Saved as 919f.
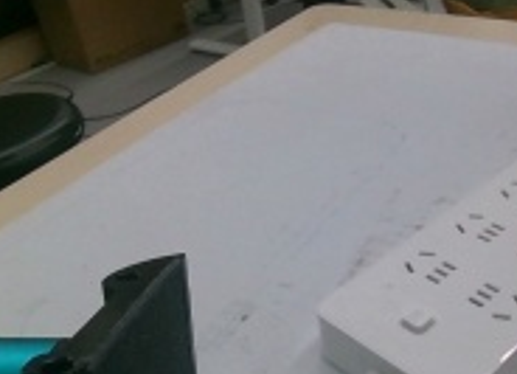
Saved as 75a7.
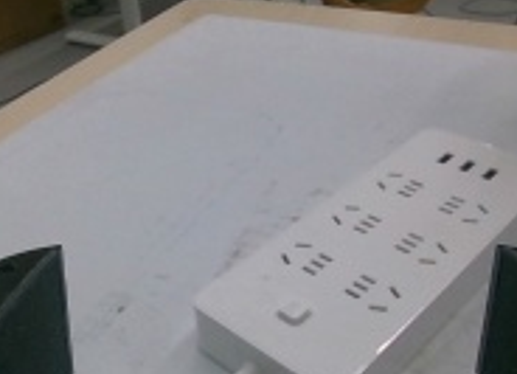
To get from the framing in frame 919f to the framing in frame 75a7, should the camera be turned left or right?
Right.
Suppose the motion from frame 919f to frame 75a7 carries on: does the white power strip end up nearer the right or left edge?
Left.
